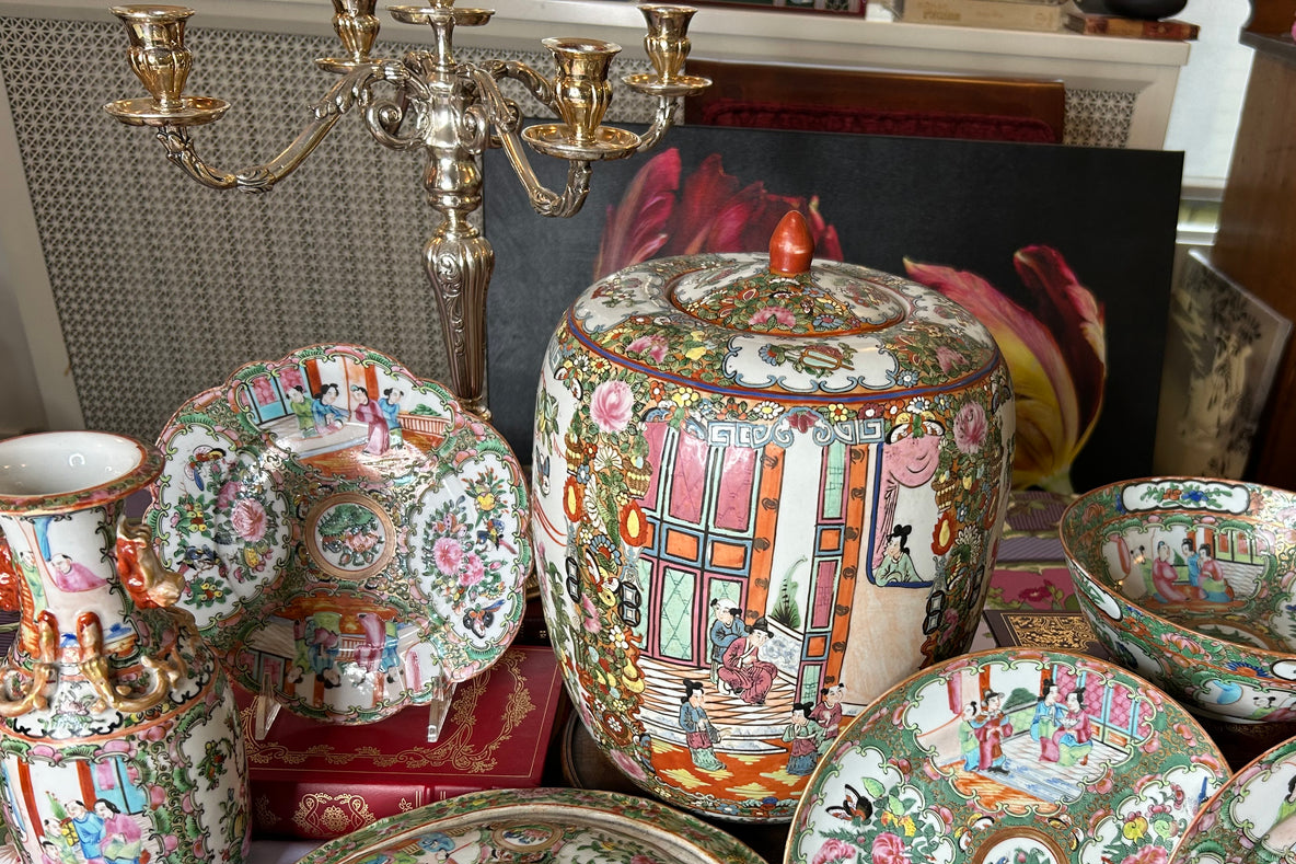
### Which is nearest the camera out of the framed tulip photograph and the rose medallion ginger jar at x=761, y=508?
the rose medallion ginger jar

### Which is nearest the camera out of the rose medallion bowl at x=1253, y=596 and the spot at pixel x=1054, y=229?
the rose medallion bowl at x=1253, y=596

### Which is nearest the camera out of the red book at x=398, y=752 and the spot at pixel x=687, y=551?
the spot at pixel x=687, y=551

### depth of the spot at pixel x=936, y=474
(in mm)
approximately 746 mm

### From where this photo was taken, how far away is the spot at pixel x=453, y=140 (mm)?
approximately 811 mm

